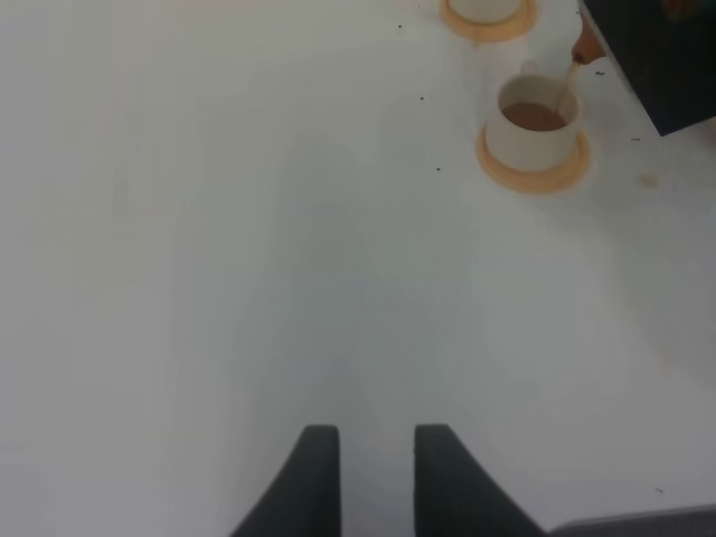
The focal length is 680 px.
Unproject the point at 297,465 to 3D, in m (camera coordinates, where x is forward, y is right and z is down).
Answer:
(0.097, -0.008, 0.029)

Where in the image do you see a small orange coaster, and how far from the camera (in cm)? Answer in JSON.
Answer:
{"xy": [537, 182], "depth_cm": 44.7}

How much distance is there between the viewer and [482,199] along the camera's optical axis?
0.451m

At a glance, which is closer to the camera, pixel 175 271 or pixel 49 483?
pixel 49 483

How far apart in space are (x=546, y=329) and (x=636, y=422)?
0.225ft

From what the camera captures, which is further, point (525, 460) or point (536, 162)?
point (536, 162)

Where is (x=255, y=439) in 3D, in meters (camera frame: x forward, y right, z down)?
(0.389, -0.058, 0.099)

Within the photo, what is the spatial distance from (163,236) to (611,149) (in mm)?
306

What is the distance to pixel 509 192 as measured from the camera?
451 mm

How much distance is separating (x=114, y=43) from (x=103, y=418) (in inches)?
12.24

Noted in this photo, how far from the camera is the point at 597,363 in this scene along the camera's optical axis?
0.389m

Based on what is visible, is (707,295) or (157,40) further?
(157,40)

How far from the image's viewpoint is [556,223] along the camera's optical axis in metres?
0.437

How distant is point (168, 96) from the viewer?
0.519 m

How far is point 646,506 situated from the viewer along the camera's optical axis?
35.1 cm

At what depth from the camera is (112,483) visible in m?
0.384

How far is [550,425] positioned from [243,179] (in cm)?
25.8

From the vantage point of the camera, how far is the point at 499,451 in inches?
14.62
